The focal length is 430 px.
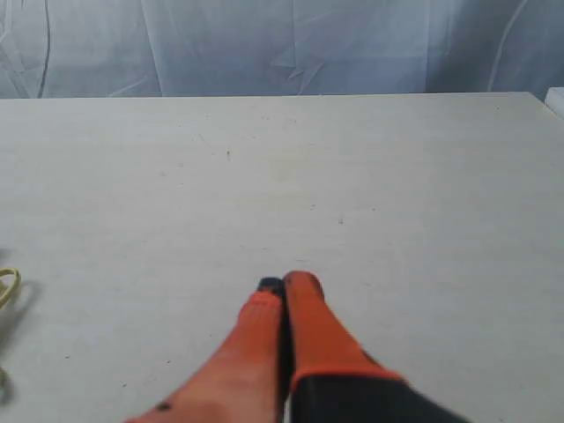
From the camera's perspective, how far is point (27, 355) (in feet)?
1.009

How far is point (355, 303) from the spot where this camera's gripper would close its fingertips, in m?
0.233

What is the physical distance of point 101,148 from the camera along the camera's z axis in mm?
556

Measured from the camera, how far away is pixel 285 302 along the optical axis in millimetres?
98

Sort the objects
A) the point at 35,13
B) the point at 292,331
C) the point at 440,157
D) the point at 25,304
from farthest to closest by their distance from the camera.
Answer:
the point at 35,13 → the point at 440,157 → the point at 25,304 → the point at 292,331

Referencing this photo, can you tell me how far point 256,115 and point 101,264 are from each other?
327mm

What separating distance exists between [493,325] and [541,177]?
230 mm

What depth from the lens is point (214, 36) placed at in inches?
29.52

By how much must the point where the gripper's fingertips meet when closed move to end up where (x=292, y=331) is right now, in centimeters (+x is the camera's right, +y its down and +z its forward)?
(0.1, -0.5, -2.8)

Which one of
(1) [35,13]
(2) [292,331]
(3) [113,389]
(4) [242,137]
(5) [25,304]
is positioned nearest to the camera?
(2) [292,331]

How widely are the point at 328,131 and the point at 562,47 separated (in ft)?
1.482

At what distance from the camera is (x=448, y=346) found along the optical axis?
0.307m

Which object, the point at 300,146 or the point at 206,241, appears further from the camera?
the point at 300,146

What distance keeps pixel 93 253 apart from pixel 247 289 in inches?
5.81

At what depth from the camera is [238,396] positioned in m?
0.065

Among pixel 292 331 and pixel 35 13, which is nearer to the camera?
pixel 292 331

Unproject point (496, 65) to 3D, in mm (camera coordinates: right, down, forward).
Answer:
(364, -216, 740)

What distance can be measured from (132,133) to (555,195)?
20.03 inches

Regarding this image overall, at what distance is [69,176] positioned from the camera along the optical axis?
0.502 metres

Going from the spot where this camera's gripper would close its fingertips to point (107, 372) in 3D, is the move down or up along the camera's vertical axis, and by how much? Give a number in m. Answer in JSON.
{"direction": "down", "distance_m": 0.087}

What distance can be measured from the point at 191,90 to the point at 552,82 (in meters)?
0.637

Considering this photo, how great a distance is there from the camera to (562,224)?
41.3 centimetres

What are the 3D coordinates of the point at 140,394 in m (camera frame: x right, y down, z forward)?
(-0.091, 0.130, 0.283)

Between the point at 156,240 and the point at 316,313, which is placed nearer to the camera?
the point at 316,313

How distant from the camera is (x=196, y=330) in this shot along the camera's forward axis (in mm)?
323

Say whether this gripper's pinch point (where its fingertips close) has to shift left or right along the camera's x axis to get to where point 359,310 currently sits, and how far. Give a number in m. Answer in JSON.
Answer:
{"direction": "right", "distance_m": 0.059}

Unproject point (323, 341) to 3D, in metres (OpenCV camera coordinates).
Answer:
(0.008, 0.028, 0.082)
